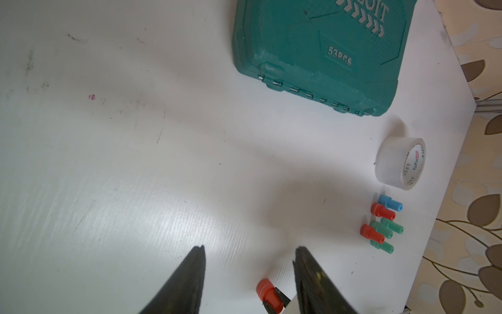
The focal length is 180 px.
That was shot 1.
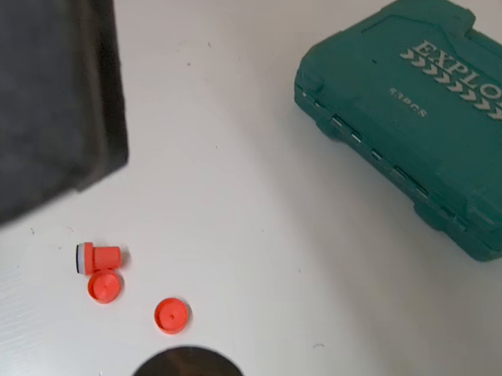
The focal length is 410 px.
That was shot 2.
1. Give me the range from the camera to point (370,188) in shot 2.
39.9 centimeters.
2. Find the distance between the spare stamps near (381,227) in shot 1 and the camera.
38.1 centimeters.
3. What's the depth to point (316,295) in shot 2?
33.4 centimeters.
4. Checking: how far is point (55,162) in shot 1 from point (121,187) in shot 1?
4.9 centimeters.
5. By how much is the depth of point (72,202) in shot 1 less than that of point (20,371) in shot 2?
12.4 centimeters.
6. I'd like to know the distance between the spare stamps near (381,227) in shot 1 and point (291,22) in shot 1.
42.1 centimeters.
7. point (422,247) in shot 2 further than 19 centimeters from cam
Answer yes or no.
Yes.
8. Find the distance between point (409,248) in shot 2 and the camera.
36.5 centimeters.
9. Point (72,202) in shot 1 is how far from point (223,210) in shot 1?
14.1 centimeters.
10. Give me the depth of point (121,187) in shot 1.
16.7 centimeters.
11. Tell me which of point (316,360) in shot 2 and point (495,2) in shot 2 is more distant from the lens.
Point (495,2) in shot 2.
